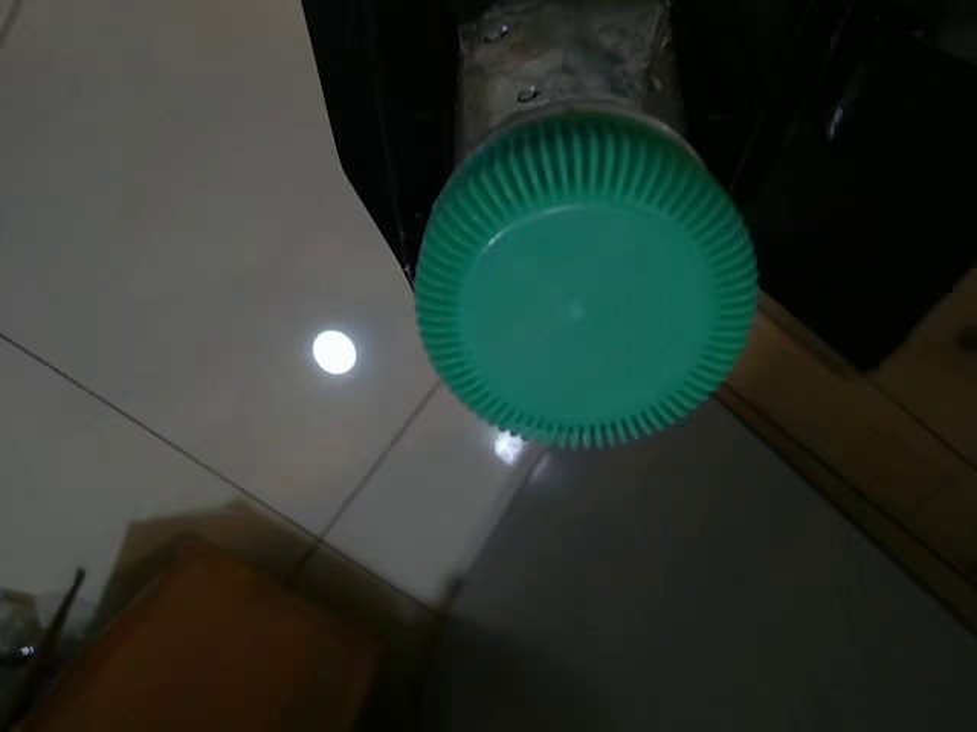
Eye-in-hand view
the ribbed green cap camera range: 2.3 inches
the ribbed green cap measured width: 1.3 inches
